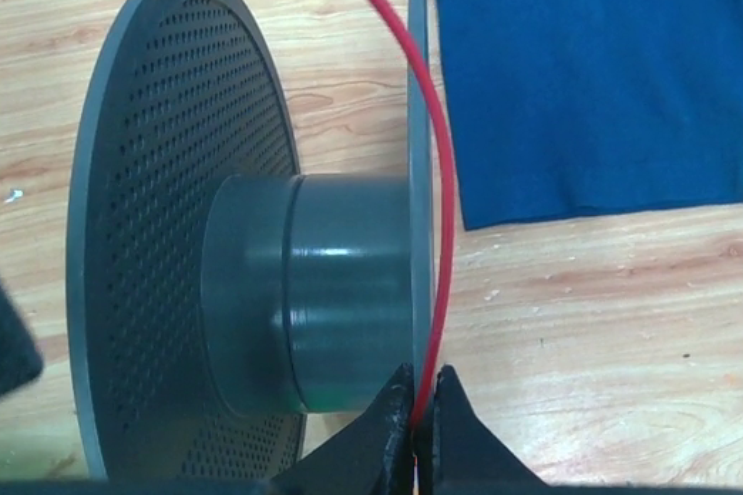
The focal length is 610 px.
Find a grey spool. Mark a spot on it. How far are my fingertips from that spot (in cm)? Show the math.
Where the fingertips would meet: at (426, 383), depth ≈ 14.9 cm
Grey spool: at (249, 266), depth ≈ 15.8 cm
Ahead = object depth − fingertip depth = 15.8 − 14.9 = 0.9 cm
Right of the fingertips ≈ -4.6 cm
Down from the fingertips ≈ -2.9 cm
Distance = √(ahead² + right² + down²) = √(0.9² + (-4.6)² + (-2.9)²) = 5.5 cm
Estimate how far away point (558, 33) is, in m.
0.32
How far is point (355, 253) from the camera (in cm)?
16.0
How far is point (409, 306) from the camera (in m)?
0.16
